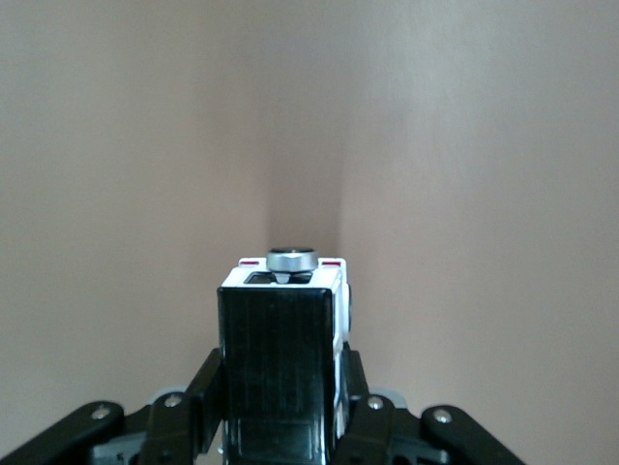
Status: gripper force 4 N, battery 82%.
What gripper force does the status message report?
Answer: 4 N
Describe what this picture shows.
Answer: A boxy white and black object with a round silver piece on its end sits between the black jaws of a gripper, in front of a plain beige surface.
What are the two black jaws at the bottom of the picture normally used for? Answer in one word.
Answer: Gripping
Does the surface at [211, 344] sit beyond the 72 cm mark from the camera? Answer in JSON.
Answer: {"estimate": false}
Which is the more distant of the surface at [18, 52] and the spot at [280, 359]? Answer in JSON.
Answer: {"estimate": "surface at [18, 52]"}
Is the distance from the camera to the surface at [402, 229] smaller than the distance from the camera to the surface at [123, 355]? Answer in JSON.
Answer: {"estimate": true}
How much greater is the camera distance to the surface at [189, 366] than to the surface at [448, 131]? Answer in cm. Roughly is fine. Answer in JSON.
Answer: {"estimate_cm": 5}
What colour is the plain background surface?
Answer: The background surface is a greyish beige.
